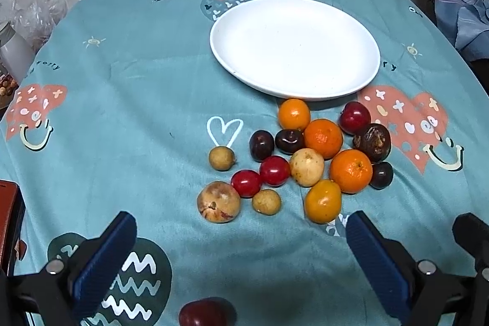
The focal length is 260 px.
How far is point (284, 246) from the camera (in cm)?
22.9
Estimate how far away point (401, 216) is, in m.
0.235
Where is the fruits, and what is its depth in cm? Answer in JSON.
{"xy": [308, 158], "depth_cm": 24.6}
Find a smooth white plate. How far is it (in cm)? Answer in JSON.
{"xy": [295, 47], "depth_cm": 37.9}
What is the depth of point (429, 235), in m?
0.218
